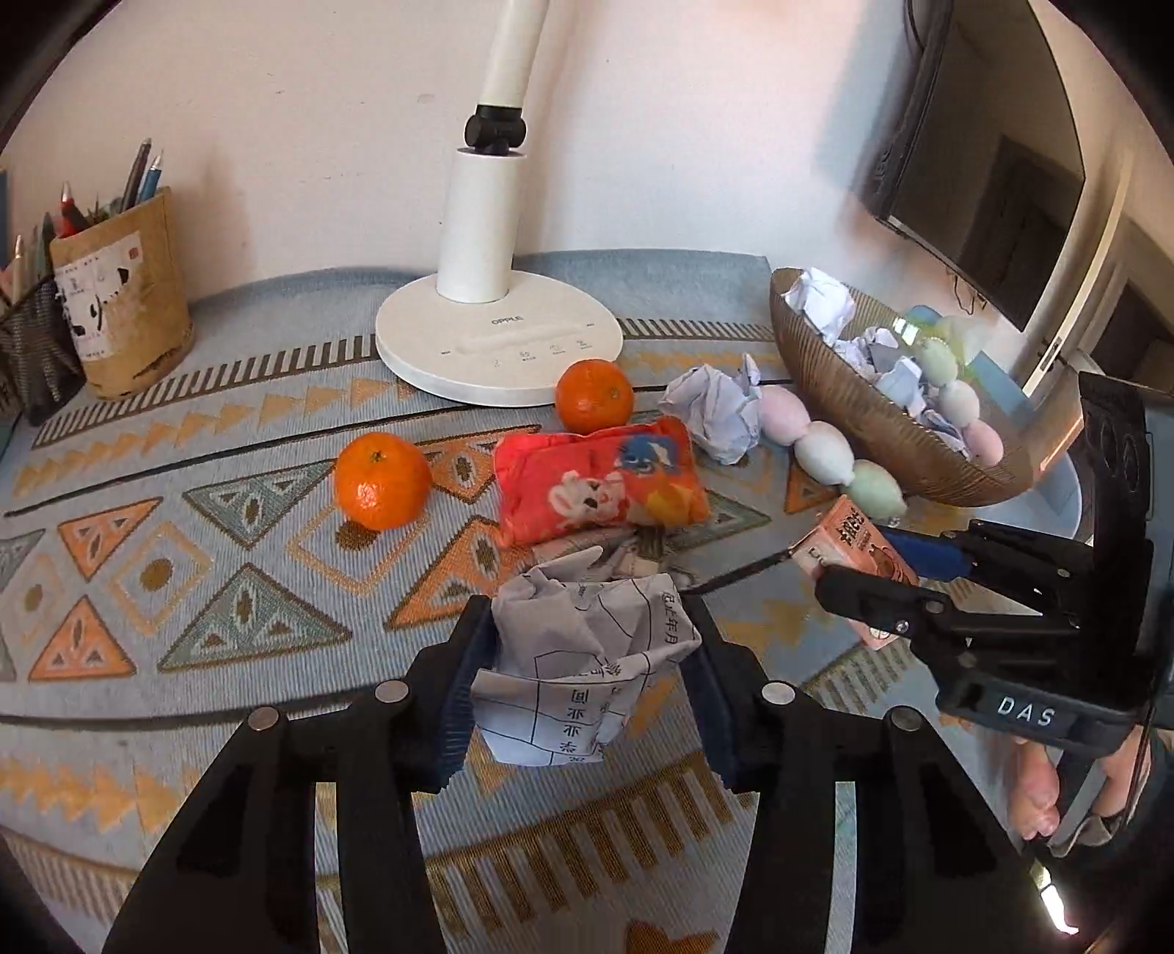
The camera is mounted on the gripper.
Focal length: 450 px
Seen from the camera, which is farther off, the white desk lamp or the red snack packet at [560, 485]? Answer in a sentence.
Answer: Comparing how far the white desk lamp and the red snack packet at [560, 485] are from the camera, the farther is the white desk lamp.
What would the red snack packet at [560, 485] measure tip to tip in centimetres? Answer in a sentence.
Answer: From one end to the other, the red snack packet at [560, 485] is roughly 7.9 cm.
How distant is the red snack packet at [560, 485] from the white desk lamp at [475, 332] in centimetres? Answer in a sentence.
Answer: A straight line from the white desk lamp at [475, 332] to the red snack packet at [560, 485] would be 13.1 cm long.
